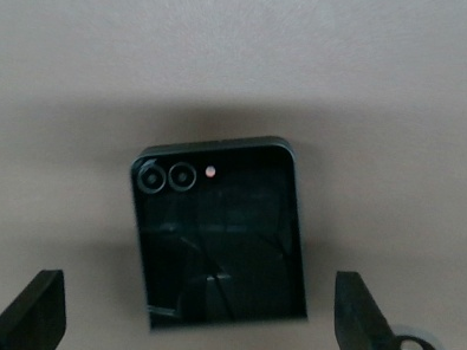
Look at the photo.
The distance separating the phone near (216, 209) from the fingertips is 1.3 in.
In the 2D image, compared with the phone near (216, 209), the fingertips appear lower.
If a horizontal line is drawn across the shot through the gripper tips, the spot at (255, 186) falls above it.
